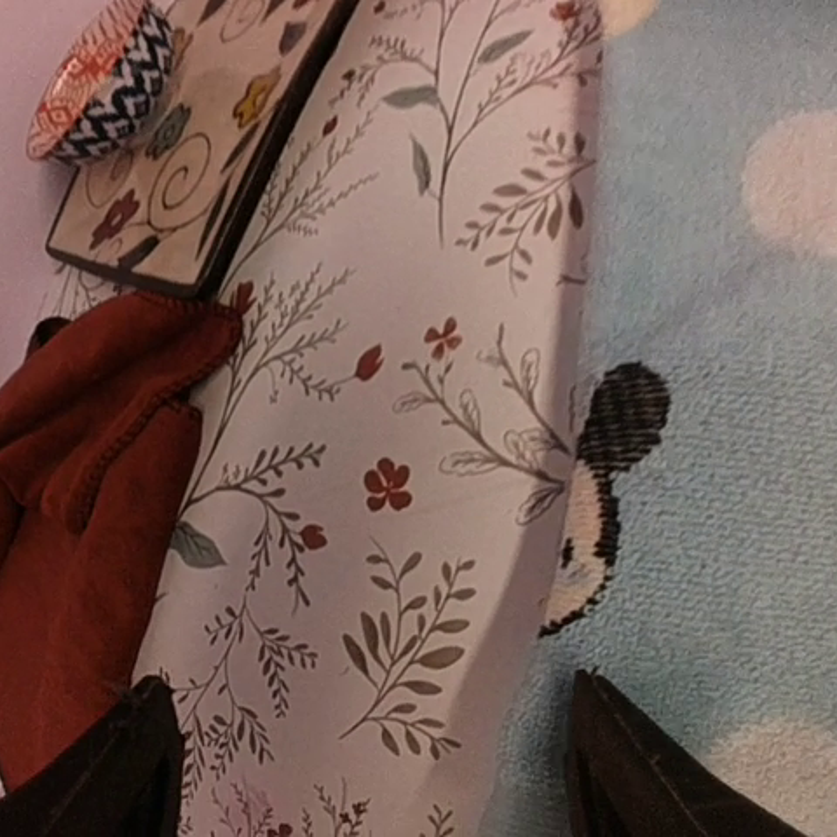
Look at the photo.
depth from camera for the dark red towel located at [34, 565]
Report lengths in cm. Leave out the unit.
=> 28.8
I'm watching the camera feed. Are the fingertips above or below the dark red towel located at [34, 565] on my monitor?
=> below
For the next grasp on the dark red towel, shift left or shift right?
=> left
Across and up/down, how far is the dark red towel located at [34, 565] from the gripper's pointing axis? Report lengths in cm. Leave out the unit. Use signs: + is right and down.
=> (-19.0, 11.5)
